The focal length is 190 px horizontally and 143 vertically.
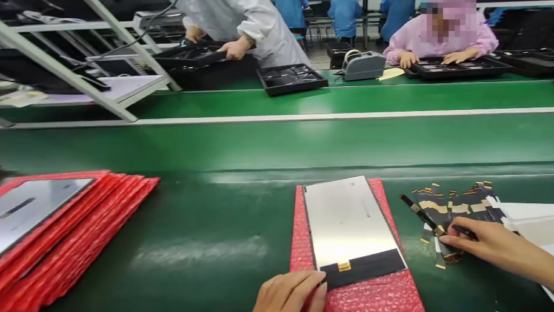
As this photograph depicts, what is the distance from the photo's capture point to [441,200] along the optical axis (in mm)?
309

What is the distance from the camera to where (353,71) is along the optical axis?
842 millimetres

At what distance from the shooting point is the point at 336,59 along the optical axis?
4.738 ft

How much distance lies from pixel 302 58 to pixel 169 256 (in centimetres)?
148.0

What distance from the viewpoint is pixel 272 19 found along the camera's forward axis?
100.4cm

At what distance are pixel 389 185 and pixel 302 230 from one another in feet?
0.713

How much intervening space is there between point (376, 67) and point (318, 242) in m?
0.982

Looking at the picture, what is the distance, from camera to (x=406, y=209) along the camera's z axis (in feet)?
1.051

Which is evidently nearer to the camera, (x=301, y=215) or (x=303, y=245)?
(x=303, y=245)

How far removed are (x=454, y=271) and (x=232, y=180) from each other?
20.28 inches

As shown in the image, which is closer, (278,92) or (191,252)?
(191,252)

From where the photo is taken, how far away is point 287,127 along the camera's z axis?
853 mm

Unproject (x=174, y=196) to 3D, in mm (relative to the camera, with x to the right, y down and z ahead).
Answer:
(-227, 126, 577)

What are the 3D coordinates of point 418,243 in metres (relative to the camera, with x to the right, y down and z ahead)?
(0.244, 0.213, 0.281)

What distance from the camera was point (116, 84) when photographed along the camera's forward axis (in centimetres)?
97.5

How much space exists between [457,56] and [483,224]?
1066mm

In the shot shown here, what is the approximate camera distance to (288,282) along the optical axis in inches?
10.50

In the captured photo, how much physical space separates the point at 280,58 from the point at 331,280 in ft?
4.560

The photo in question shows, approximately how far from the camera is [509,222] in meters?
0.231

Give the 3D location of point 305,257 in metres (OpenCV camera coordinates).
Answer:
(0.048, 0.229, 0.331)
